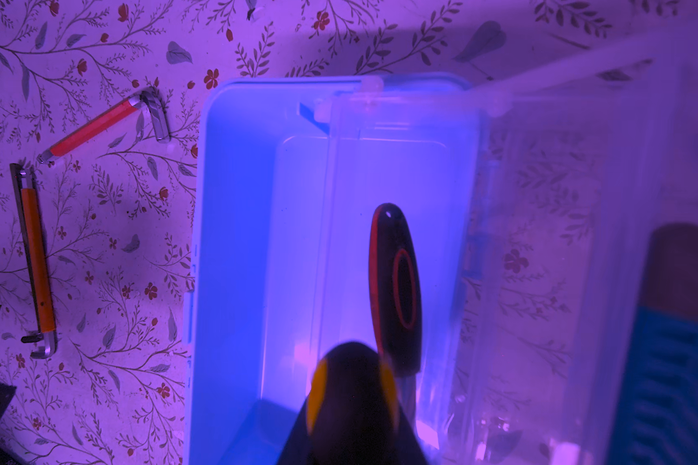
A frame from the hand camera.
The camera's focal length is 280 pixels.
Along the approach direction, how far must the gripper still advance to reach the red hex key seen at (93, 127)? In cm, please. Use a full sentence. Moving straight along its axis, the tool tip reaches the level of the red hex key seen at (93, 127) after 24.2 centimetres.
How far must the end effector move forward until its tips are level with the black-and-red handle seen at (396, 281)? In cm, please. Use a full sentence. The approach depth from the fingertips to the black-and-red handle seen at (396, 281) is about 3.4 centimetres.
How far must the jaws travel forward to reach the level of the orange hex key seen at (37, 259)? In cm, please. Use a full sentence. The forward offset of the orange hex key seen at (37, 259) from the gripper's fingertips along the gripper's pointing direction is 22.4 centimetres.
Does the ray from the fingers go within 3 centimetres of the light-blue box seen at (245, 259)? No
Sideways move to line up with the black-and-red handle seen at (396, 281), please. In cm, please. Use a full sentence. The left-right offset of the black-and-red handle seen at (396, 281) with respect to the end effector is 1.9 centimetres to the right.
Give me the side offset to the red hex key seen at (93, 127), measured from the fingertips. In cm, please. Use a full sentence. Measured sideways from the fingers, the position of the red hex key seen at (93, 127) is 25.8 centimetres to the left.
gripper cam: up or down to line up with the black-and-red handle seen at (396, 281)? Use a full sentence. To be aimed dead at the black-and-red handle seen at (396, 281), I should move in my camera view up.
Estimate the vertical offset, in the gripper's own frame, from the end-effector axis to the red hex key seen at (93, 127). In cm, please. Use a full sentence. In the gripper frame, the vertical correction needed to align with the red hex key seen at (93, 127) is 5.9 centimetres up.
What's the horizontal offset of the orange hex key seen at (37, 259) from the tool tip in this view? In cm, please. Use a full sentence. The lateral offset of the orange hex key seen at (37, 259) from the gripper fingertips is 36.3 centimetres to the left.
